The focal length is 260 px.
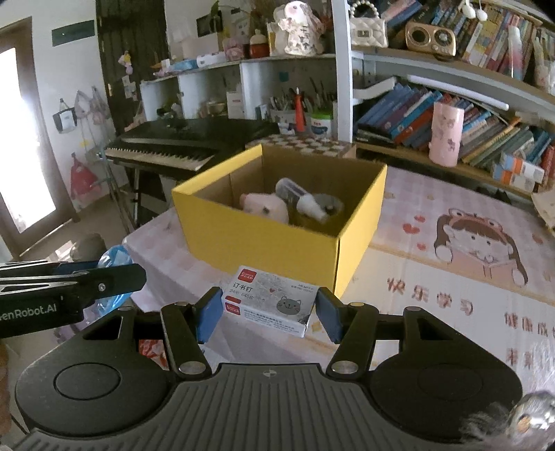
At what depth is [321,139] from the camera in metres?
0.70

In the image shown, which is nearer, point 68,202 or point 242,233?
point 242,233

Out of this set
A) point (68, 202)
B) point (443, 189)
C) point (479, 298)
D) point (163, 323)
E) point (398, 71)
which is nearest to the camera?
point (163, 323)

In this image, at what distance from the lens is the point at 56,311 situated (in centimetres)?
14.4

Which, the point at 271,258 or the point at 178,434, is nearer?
the point at 178,434

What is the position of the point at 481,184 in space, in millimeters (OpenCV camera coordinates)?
(594, -129, 530)

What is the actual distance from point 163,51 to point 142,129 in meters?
0.61

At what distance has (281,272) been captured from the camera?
0.930 ft

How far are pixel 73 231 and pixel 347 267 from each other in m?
2.50

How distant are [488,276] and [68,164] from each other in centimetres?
276.1

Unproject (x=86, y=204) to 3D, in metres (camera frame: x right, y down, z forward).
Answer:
(-1.782, -0.259, 2.093)

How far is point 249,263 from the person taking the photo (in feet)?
1.01

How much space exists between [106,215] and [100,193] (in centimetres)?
32.8

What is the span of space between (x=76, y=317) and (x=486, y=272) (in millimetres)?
519

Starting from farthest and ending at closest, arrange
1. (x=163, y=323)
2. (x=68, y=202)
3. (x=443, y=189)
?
(x=68, y=202) → (x=443, y=189) → (x=163, y=323)

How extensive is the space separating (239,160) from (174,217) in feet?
0.60

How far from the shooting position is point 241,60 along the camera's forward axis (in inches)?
30.94

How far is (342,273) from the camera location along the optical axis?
25.9 centimetres

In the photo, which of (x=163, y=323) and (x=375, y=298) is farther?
(x=375, y=298)

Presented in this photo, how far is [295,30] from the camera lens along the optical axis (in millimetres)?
553

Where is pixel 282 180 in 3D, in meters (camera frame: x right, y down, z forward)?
(0.024, -0.081, 0.415)

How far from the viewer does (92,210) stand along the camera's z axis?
84.54 inches

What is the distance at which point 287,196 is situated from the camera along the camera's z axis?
0.39 m
